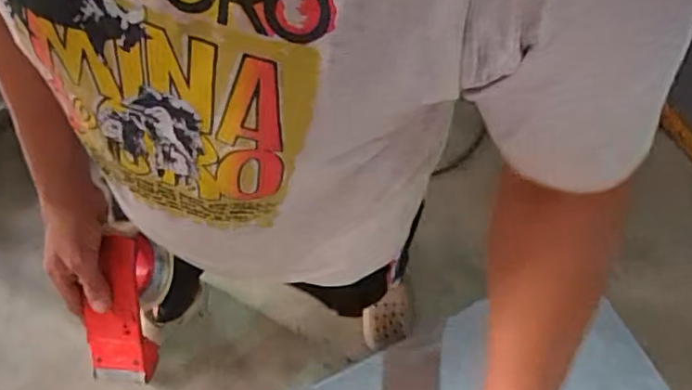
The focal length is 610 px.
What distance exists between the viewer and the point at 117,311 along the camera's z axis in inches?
23.19

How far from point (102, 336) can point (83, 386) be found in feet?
2.69

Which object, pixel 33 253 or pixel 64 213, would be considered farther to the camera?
pixel 33 253

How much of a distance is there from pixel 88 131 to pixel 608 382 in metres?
0.57

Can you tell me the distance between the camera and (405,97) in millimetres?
304

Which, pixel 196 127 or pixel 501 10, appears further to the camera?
pixel 196 127

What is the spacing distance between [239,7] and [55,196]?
37.2 centimetres

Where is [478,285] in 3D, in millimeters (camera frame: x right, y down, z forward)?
(275, 195, 1370)

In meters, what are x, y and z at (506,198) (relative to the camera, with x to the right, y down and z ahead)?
(0.118, 0.003, 0.486)

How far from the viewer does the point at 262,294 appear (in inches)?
53.98

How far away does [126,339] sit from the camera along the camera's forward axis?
1.952ft

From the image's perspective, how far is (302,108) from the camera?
1.018 ft

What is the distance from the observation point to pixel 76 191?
563 millimetres

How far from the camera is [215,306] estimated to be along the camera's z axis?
4.543 ft

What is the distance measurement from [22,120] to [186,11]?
33.8 centimetres

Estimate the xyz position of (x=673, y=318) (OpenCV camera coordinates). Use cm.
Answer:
(74.4, 28.6, 155.3)

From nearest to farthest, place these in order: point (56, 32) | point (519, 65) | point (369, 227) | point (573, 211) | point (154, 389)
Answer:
point (519, 65) < point (56, 32) < point (573, 211) < point (369, 227) < point (154, 389)

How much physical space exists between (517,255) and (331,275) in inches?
8.38

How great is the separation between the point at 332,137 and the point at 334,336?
3.584 feet

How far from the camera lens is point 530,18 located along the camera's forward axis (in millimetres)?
252

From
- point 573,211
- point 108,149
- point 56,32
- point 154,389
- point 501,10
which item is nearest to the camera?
point 501,10

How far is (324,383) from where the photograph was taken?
26.09 inches

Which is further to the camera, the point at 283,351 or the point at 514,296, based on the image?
the point at 283,351
